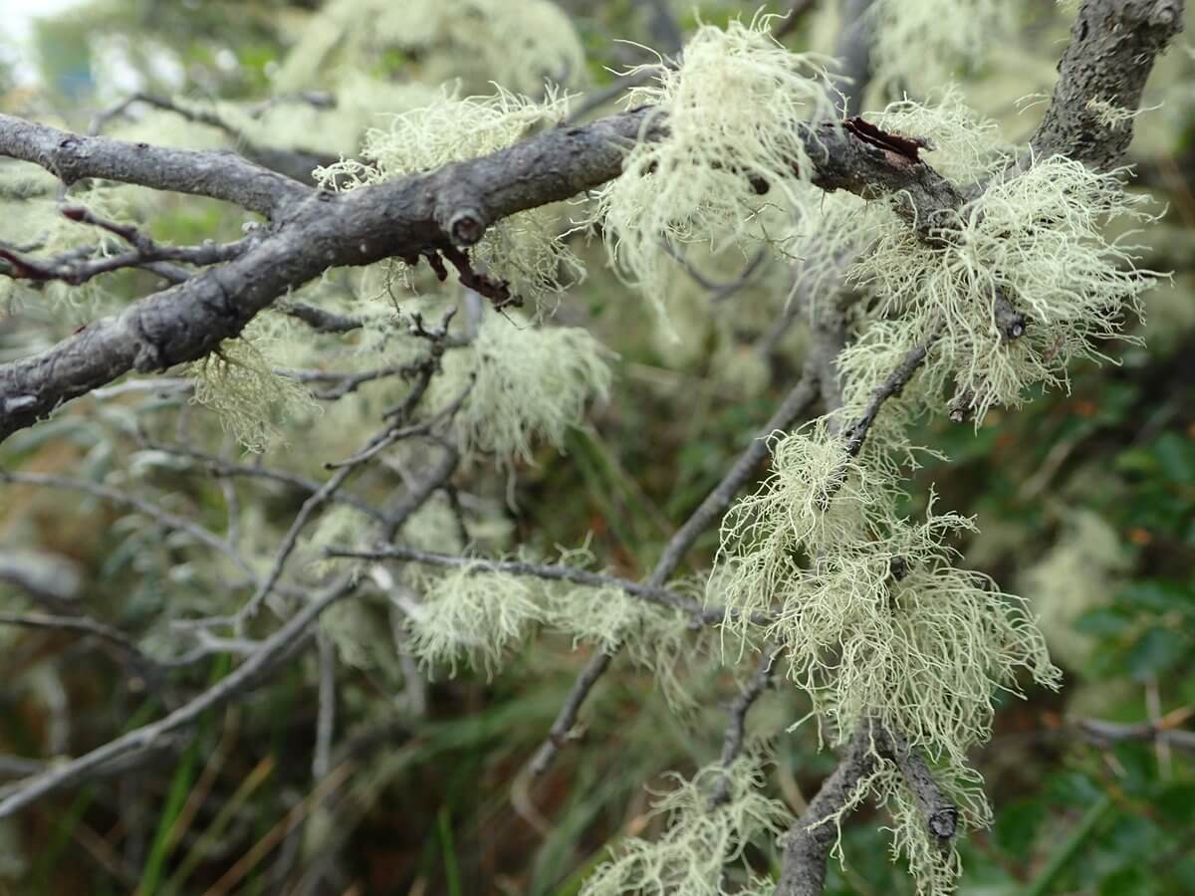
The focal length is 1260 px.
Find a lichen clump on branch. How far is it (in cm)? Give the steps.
Position in the image: (712, 151)
Endpoints: (628, 279), (782, 47)
Size in the image = sqrt((782 - 628)**2 + (279 - 47)**2) = 278 px
True size ~ 6.6 cm
Distance = focal length * true size / size in the image = 1260 * 6.6 / 278 = 29.9 cm
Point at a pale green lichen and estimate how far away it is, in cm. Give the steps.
Position in the image: (1018, 267)
Endpoints: (838, 362), (1149, 219)
Size in the image = sqrt((1149 - 838)**2 + (362 - 219)**2) = 342 px
True size ~ 9.0 cm
Distance = focal length * true size / size in the image = 1260 * 9.0 / 342 = 33.2 cm
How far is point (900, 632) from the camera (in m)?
0.333
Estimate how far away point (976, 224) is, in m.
0.335
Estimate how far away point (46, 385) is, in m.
0.303
